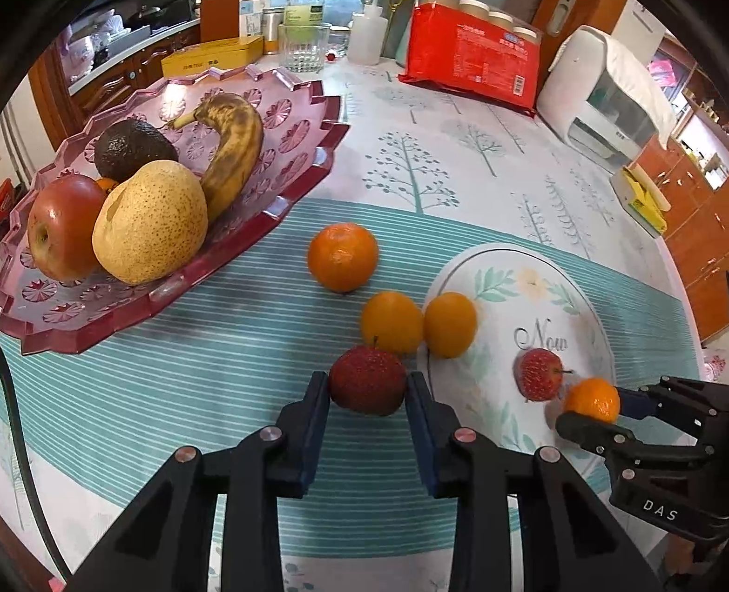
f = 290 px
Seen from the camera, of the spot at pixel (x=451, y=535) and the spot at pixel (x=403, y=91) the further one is the spot at pixel (x=403, y=91).
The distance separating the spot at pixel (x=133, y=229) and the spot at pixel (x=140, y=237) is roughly 6 mm.
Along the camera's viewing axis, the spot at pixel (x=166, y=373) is 128 mm out.
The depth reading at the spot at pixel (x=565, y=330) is 190 mm.
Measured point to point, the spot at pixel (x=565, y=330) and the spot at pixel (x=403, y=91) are 383 mm apart.
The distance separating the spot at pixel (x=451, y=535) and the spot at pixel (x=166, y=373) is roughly 183 mm.
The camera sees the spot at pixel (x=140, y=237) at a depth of 97 mm.
